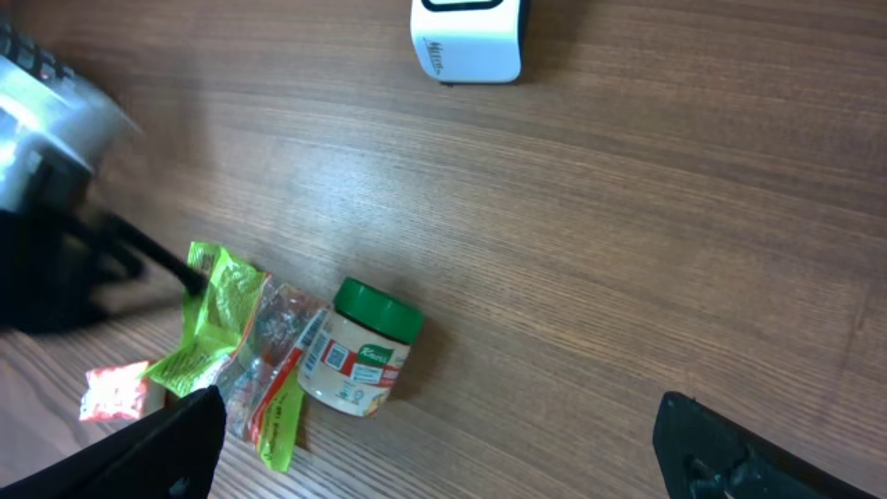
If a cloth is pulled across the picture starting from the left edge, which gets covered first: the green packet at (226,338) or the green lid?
the green packet

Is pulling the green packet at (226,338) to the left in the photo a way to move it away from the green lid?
yes

